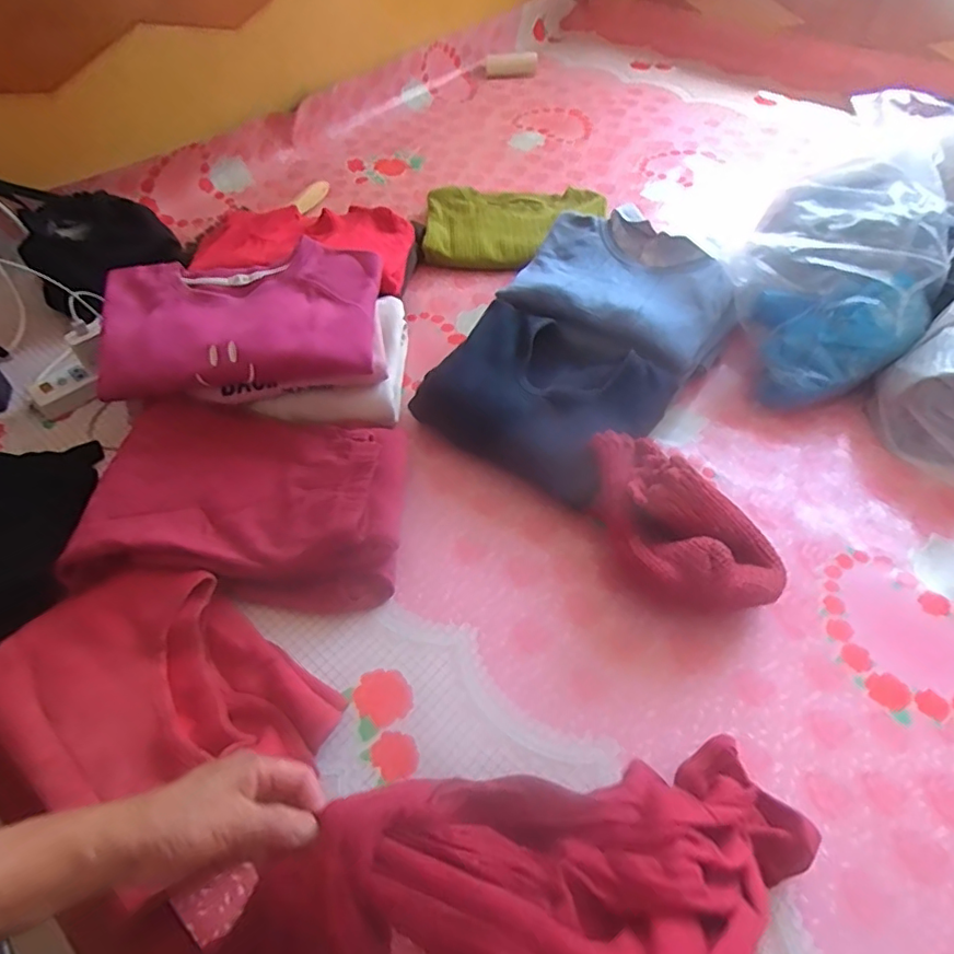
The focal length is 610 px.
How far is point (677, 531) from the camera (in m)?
0.61
